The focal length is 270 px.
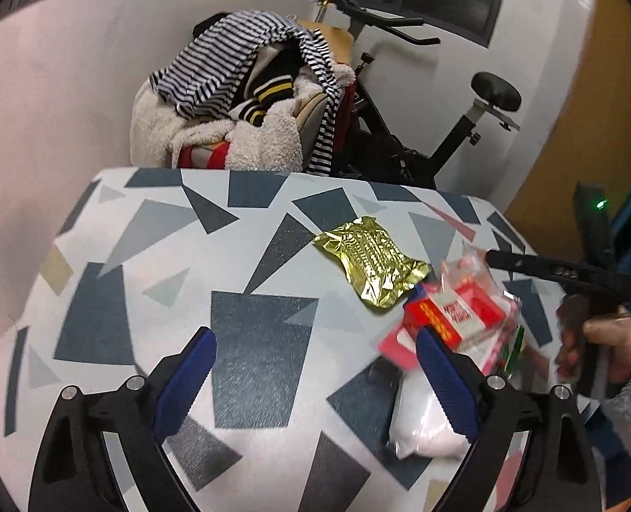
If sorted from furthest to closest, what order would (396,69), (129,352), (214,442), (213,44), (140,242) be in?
(396,69) → (213,44) → (140,242) → (129,352) → (214,442)

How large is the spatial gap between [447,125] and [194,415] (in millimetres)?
1335

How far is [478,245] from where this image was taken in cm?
44.8

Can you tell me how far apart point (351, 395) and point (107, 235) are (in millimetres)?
367

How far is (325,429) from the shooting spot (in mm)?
202

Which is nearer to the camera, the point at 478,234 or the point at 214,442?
the point at 214,442

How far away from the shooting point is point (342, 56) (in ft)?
2.269

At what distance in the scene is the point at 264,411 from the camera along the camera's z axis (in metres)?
0.204

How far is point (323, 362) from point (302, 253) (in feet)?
0.480

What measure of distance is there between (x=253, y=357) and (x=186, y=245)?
6.72 inches

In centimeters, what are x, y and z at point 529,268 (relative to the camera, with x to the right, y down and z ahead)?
(18.7, 1.1, 17.8)

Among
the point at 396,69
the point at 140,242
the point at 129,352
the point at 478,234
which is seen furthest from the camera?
the point at 396,69

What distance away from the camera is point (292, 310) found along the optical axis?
28.4 cm

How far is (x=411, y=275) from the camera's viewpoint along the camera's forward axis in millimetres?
326

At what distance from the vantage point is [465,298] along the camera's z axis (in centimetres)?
22.5

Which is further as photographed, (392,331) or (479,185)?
(479,185)

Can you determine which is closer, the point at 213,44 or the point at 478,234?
the point at 478,234

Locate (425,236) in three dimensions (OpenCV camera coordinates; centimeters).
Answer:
(18.8, -3.3, 42.8)

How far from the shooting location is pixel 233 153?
586mm

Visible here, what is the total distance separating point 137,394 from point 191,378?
1.07 inches

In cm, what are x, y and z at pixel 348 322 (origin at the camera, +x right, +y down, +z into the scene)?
(3.6, 7.3, 28.7)

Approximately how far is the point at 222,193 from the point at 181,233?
10.9cm

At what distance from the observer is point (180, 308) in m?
0.255
